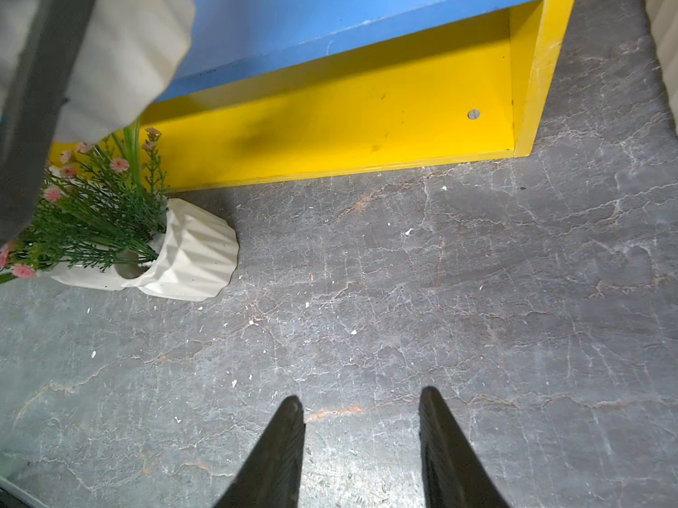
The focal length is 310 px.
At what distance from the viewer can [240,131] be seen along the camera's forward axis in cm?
37.4

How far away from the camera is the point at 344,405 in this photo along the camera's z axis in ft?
0.840

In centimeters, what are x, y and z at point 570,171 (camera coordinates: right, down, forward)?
(17.9, -6.0, 22.6)

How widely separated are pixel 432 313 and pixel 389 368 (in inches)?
2.14

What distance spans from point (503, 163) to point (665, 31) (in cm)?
12.6

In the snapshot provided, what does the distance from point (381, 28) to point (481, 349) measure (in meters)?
0.206

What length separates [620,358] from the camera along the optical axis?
0.622 ft

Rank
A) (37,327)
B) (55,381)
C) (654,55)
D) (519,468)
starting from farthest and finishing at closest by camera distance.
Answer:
(37,327) > (55,381) > (654,55) > (519,468)

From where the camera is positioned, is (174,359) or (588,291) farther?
(174,359)

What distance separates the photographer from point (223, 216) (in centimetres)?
36.5

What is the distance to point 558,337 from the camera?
206 mm

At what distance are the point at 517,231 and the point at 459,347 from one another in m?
0.096

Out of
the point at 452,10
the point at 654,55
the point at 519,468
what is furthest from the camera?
the point at 654,55

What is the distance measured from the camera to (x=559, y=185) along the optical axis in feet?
0.743

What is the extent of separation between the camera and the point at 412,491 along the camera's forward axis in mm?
222

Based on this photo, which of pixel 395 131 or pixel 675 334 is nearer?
pixel 675 334

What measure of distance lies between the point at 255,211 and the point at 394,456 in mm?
257

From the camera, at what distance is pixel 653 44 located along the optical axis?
0.725 feet

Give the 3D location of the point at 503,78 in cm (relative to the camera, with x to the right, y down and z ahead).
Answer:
(14.3, -14.2, 25.3)

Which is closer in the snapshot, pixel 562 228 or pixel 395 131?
pixel 562 228

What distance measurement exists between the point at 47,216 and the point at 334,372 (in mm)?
235

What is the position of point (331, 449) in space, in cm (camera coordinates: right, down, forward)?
(-0.5, 14.7, 25.2)

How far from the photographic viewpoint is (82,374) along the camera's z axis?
1.307 ft
